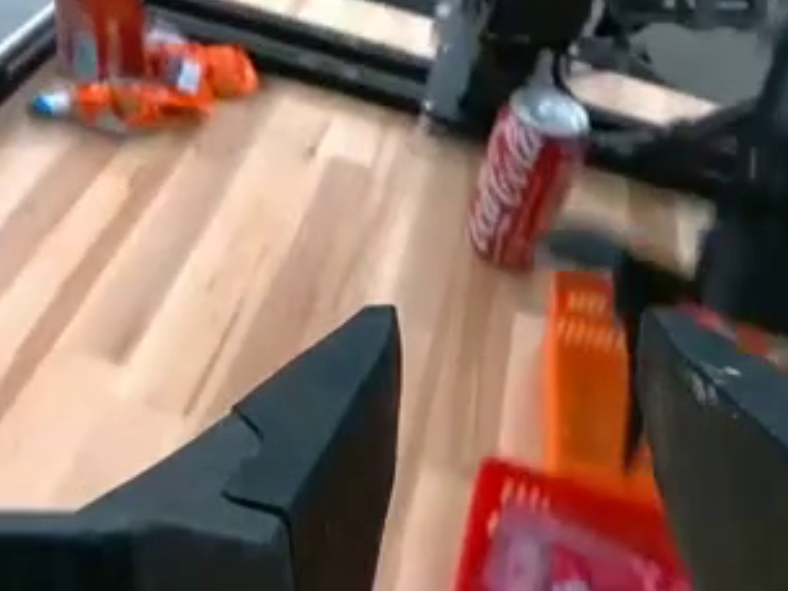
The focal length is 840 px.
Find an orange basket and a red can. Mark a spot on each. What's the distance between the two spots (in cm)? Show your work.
Orange basket: at (587, 370), depth ≈ 56.7 cm
Red can: at (541, 130), depth ≈ 55.6 cm
Gap in the image plane ≈ 16.5 cm
Depth gap = 56.7 - 55.6 = 1.1 cm
Total distance = √(gap in the image plane² + depth gap²) = √(16.5² + 1.1²) = 16.5 cm
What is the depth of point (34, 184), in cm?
57.5
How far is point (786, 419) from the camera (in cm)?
7.4
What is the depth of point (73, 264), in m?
0.531
